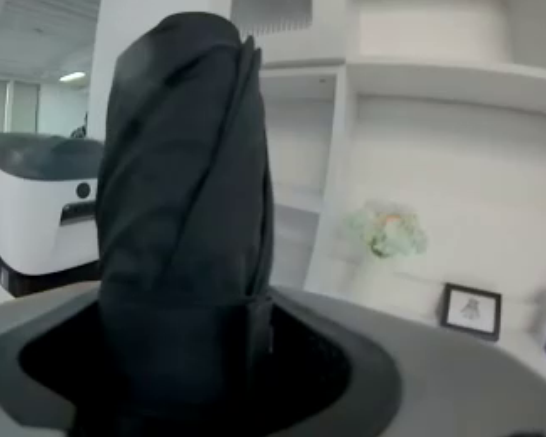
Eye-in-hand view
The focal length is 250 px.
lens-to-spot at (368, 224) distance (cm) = 46.3
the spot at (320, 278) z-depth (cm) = 51.1
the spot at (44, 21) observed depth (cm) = 158.7
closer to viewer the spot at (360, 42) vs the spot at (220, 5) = spot at (220, 5)
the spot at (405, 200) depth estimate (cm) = 63.9
